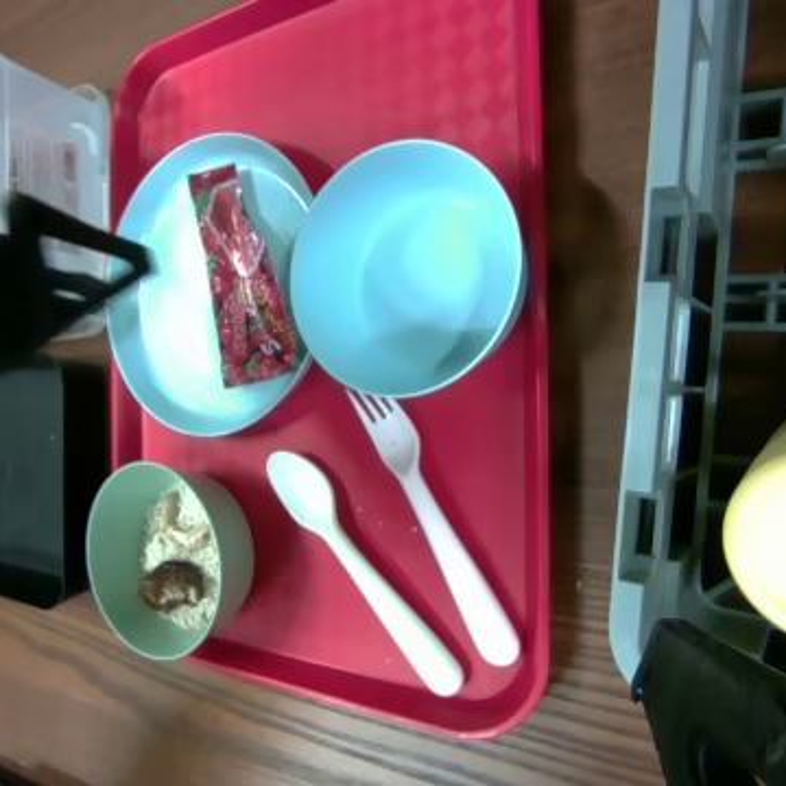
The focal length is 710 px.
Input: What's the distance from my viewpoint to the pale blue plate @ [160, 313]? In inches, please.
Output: 19.0
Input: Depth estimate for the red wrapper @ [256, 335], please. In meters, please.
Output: 0.424
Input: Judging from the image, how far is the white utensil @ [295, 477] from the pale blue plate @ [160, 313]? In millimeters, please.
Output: 159
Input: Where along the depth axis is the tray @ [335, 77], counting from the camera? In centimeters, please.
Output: 40.4
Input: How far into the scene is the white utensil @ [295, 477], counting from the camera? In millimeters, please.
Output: 405
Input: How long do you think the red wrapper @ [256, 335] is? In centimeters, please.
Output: 13.2
